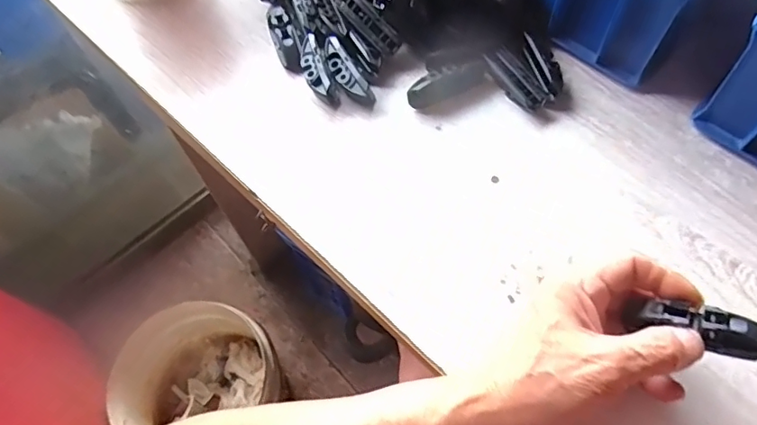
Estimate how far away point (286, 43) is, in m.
0.468
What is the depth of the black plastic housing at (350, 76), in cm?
44.9
